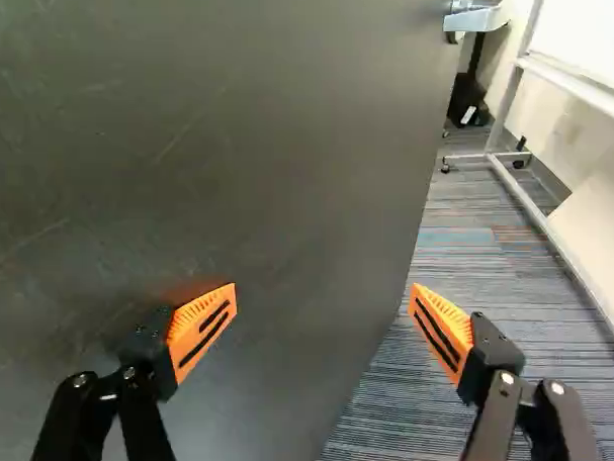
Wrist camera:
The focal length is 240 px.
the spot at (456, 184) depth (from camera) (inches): 62.9
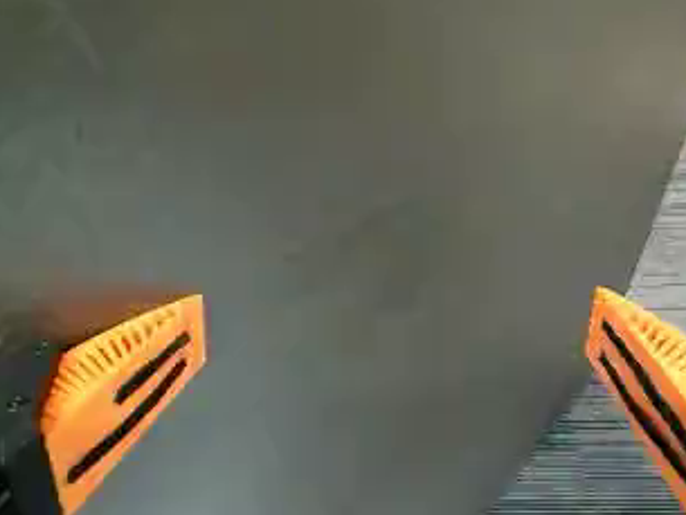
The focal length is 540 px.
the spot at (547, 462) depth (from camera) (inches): 37.4
